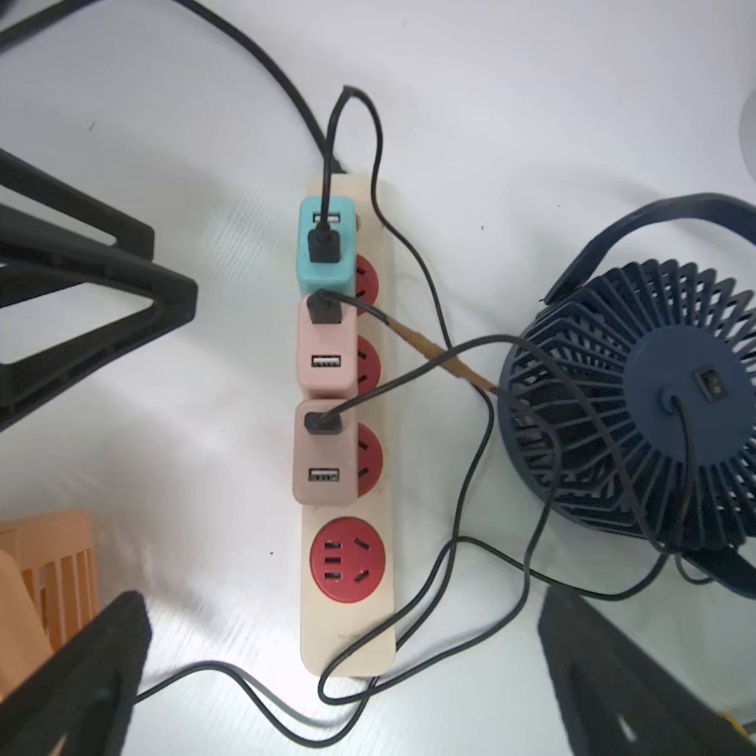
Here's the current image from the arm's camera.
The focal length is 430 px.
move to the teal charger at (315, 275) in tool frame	1.3 cm left / 4.1 cm up / 11.9 cm forward.
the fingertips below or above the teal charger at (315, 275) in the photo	Below.
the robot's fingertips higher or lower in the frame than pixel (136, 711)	Higher.
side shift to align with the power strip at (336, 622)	0.4 cm left.
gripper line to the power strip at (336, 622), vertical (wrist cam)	10.4 cm down.
